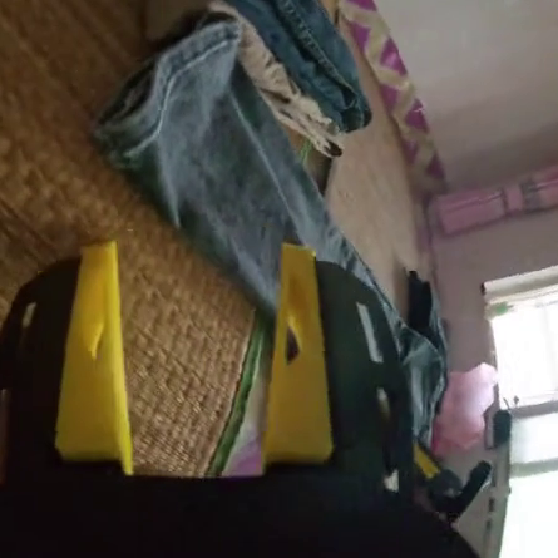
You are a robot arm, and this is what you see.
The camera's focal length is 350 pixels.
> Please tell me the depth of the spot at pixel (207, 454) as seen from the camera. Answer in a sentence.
The depth is 26.3 cm.
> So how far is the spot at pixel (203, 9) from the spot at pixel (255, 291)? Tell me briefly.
Close to 26.9 cm.
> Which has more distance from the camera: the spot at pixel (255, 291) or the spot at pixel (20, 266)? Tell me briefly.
the spot at pixel (255, 291)
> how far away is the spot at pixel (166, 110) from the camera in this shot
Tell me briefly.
About 24.0 cm from the camera.
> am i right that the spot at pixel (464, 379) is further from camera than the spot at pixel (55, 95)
yes
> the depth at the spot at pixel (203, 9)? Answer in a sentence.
It's about 25.9 cm away.
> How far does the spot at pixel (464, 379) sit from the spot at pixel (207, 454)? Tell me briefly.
159.7 cm or so.
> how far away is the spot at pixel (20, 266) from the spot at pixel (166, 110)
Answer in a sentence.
The distance is about 15.8 cm.
